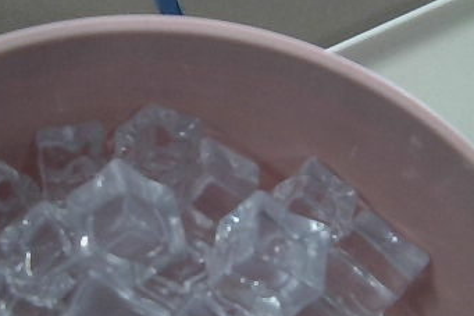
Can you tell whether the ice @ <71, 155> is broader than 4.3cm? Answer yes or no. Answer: no
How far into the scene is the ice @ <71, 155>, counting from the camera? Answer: 17cm
